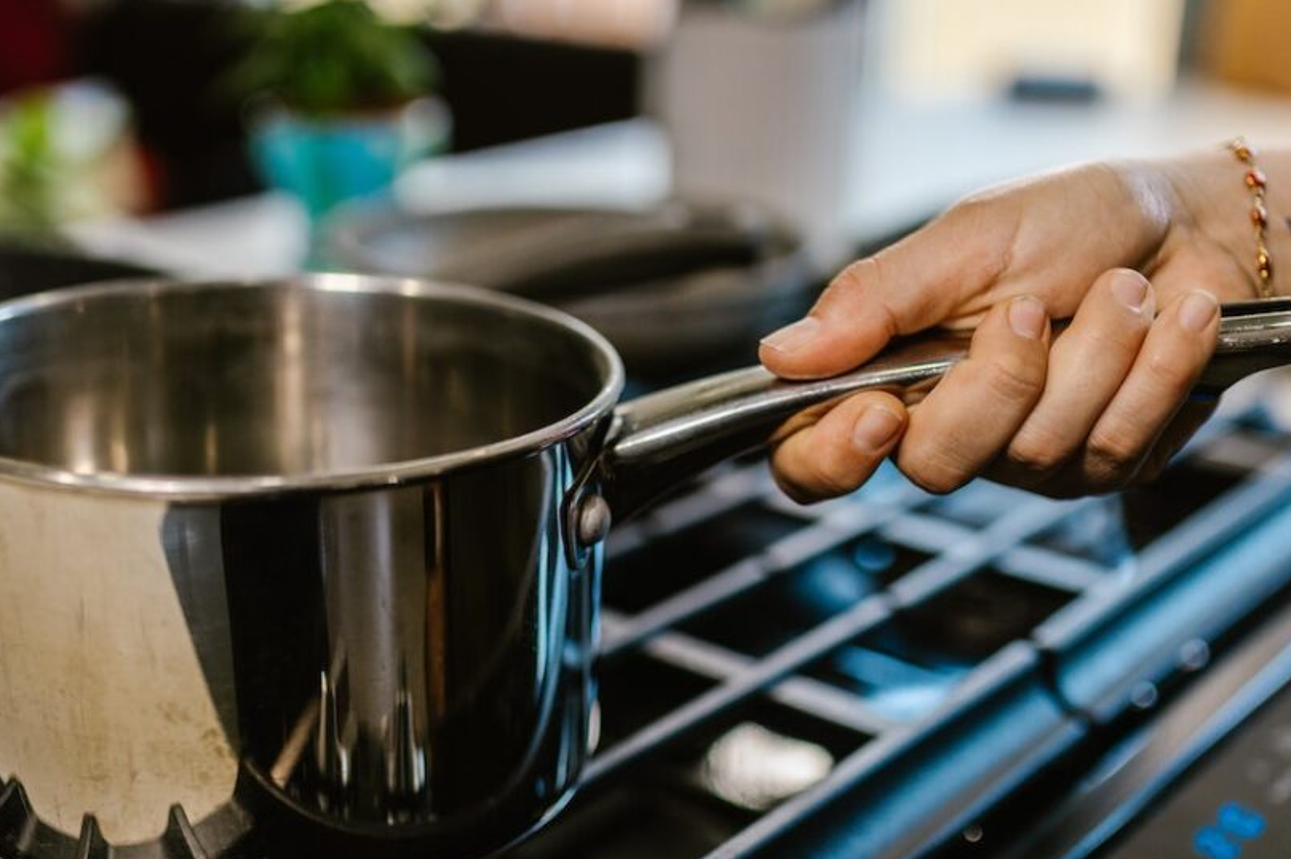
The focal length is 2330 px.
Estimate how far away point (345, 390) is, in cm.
65.6
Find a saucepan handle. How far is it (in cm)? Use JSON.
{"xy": [911, 372], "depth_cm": 56.9}
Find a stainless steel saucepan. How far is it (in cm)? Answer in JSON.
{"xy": [297, 564], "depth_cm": 50.0}
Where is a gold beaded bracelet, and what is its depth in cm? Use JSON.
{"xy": [1256, 211], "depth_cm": 67.3}
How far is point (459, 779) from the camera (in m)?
0.537
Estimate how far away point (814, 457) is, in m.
0.582
